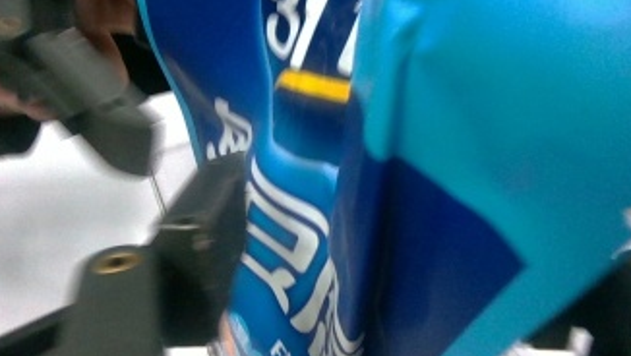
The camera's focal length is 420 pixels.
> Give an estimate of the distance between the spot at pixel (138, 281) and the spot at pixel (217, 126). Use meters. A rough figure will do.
It comes to 0.09 meters.
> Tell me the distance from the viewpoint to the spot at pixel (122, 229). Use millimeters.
Roughly 321 millimeters from the viewpoint.
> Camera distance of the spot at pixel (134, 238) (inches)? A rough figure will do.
About 12 inches.
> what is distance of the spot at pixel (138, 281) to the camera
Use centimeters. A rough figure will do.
Its depth is about 6 centimeters.
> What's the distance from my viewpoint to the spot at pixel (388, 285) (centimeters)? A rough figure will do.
About 7 centimeters from the camera.
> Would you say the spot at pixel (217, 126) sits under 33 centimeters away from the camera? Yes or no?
Yes.
